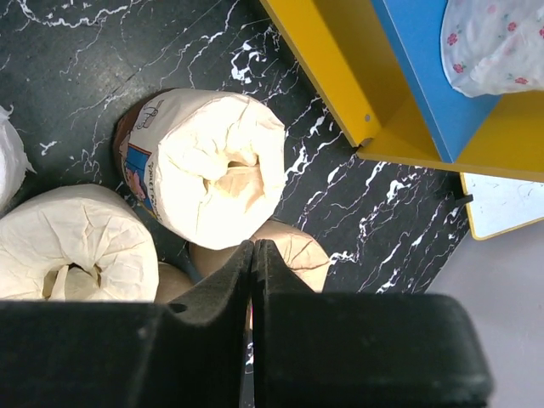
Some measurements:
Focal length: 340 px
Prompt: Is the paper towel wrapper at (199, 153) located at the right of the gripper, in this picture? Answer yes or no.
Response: no

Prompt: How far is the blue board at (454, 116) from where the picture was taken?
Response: 33.0 cm

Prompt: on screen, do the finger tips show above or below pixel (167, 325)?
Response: above

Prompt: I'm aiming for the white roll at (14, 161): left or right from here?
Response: left

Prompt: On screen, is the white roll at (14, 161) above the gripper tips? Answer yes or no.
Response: yes

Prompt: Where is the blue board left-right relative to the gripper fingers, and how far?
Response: right: 19.2 cm

